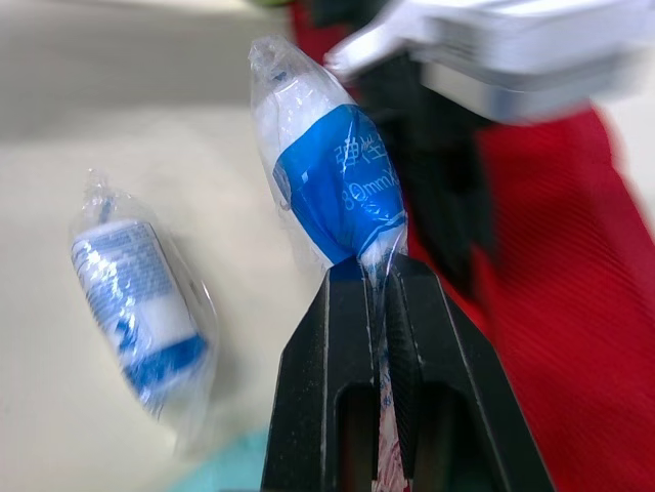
Operator: Check whether the width of the blue label at 335,174 is under 4 centimeters. (Y/N)
Robot: Y
Operator: Depth estimate for the blue label at 335,174, please. I need it in centimeters.
Robot: about 9.6 centimeters
